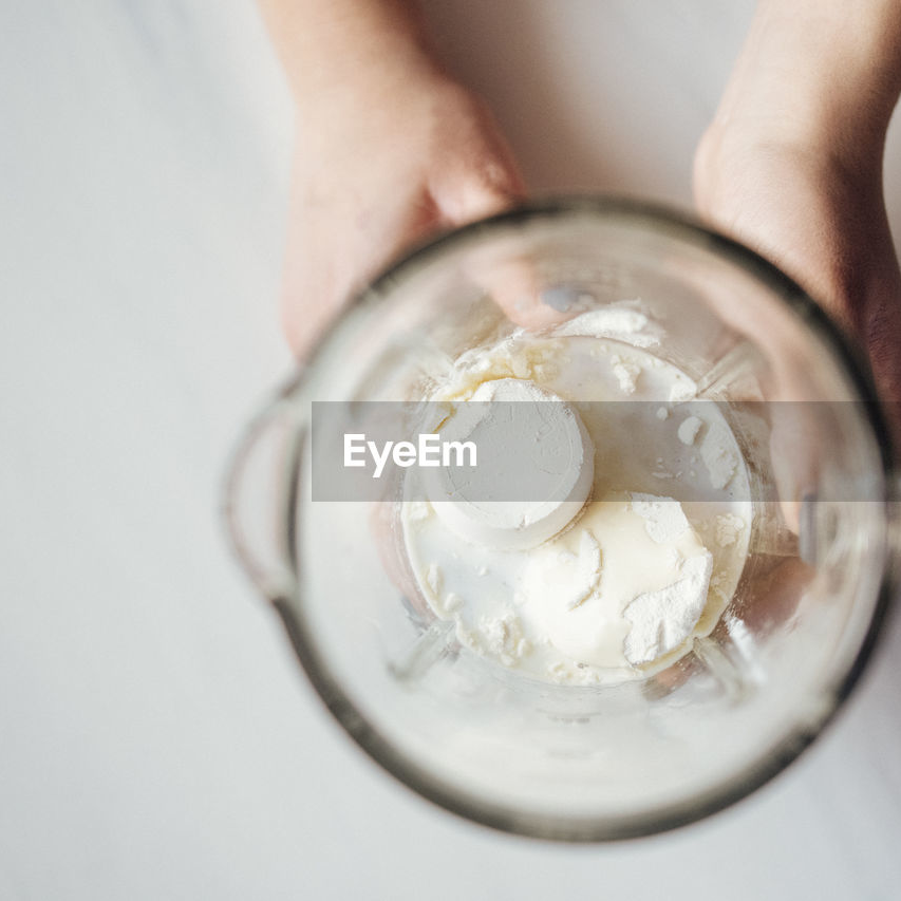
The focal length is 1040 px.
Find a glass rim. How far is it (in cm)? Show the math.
Pixel: (794, 731)
Opposite edges: (546, 839), (638, 201)
Size in the image = √((638 − 546)² + (839 − 201)²) = 645 px
Actual size ≈ 13.6 cm
Distance = focal length × actual size / size in the image = 1040 × 13.6 / 645 = 21.9 cm
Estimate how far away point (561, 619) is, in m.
0.273
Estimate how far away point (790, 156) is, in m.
0.325
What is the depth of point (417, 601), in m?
0.286
